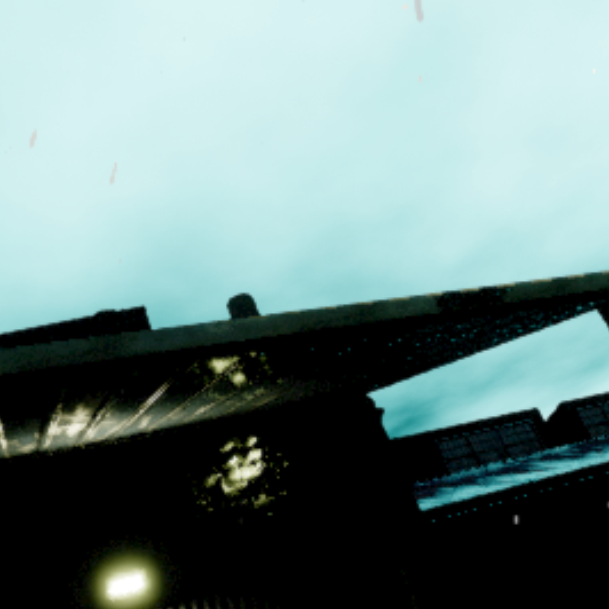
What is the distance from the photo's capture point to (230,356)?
5405 millimetres

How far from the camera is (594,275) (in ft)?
22.1

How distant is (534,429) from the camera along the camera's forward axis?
24990mm

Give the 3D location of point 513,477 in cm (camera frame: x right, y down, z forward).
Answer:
(418, 346, 1418)

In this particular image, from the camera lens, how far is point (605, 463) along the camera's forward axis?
1305cm

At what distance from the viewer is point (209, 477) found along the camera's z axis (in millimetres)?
11188

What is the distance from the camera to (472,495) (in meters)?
12.3

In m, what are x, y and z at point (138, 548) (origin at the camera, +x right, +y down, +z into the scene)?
(-2.37, 3.51, 10.24)

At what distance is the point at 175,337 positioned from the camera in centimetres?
519

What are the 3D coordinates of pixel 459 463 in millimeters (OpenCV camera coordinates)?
(5090, 5250, 23442)

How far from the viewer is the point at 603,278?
6754 millimetres

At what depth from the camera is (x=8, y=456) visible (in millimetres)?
9507
